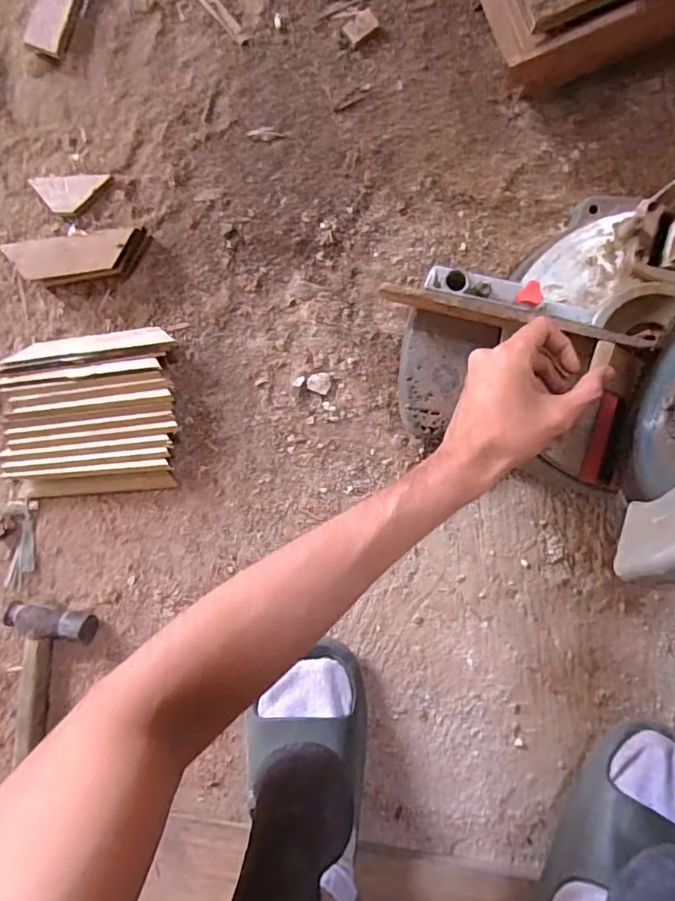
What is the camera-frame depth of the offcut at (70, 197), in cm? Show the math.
Opposite edges: (29, 184), (111, 178)
True size across the line of sight ≈ 8.2 cm
Size in the image = √((111 - 29)² + (184 - 178)²) = 82 px
Focal length ≈ 530 px
Depth = focal length · true size / size in the image = 530 · 8.2 / 82 = 53.0 cm
